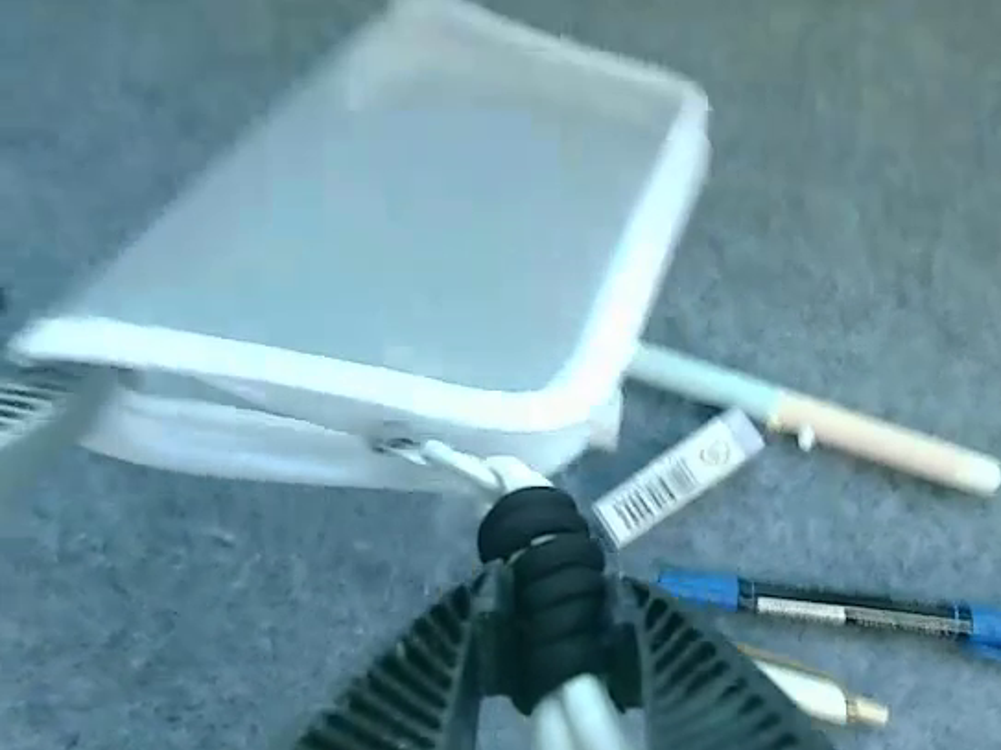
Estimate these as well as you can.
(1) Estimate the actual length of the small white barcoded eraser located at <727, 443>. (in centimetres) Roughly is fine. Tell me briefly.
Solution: Maybe 6 centimeters.
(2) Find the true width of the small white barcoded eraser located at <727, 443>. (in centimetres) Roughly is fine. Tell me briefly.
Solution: Roughly 2 centimeters.
